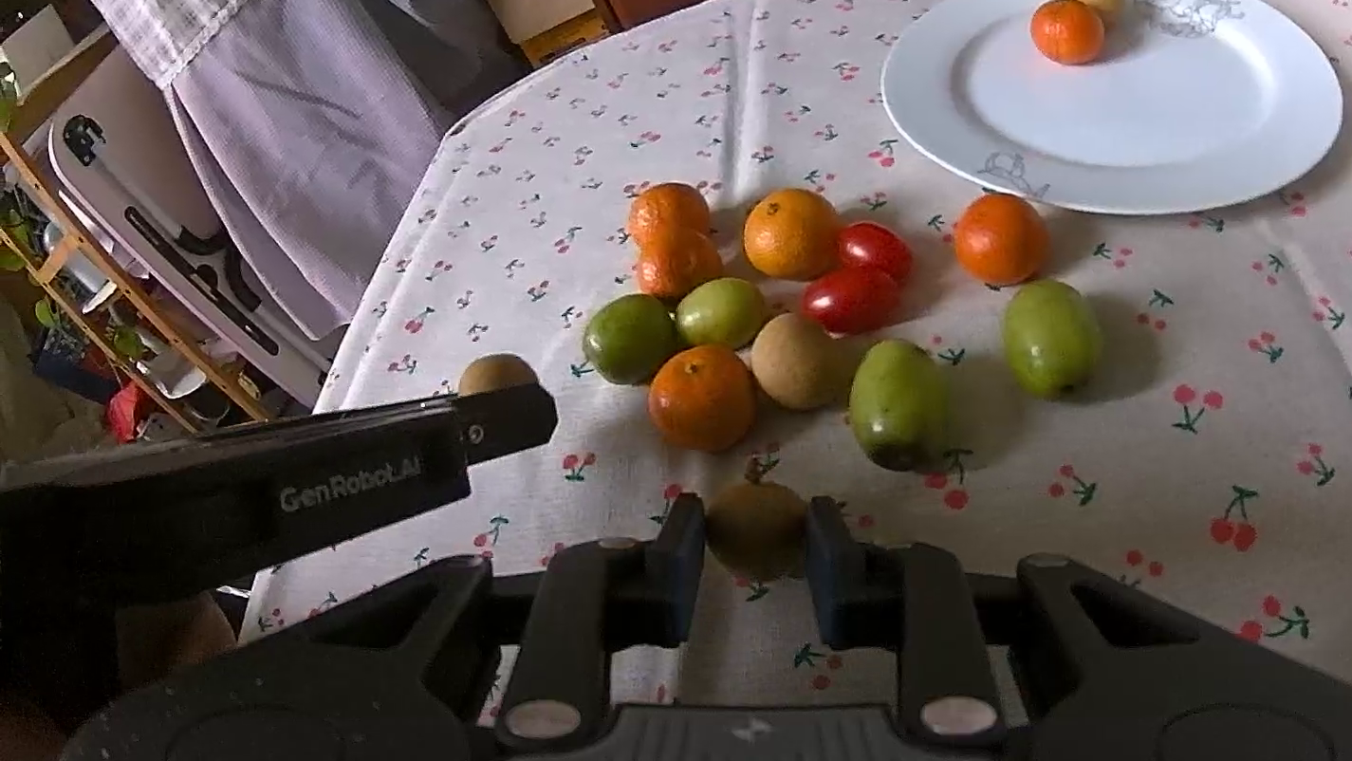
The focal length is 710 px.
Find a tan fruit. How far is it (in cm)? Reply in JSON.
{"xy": [797, 361], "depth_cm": 19.9}
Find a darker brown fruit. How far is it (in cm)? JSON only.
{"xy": [756, 528], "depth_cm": 13.4}
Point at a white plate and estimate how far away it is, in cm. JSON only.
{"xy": [1262, 86], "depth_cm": 22.0}
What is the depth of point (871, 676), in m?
0.151
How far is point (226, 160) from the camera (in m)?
0.540
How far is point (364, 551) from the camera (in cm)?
23.6
